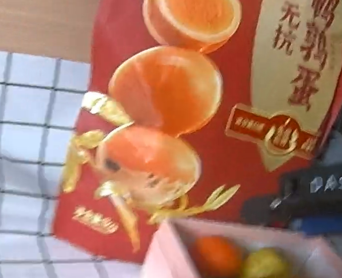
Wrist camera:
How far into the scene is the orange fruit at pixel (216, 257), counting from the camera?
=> 11.9 inches
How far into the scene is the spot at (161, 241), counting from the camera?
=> 11.7 inches
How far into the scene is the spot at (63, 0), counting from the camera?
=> 12.7 inches
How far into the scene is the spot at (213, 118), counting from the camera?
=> 12.1 inches
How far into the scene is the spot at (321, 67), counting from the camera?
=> 13.1 inches
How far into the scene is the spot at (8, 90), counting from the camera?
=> 12.7 inches
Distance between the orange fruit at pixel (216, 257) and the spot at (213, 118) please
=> 4.6 inches
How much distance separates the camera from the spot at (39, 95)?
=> 13.3 inches
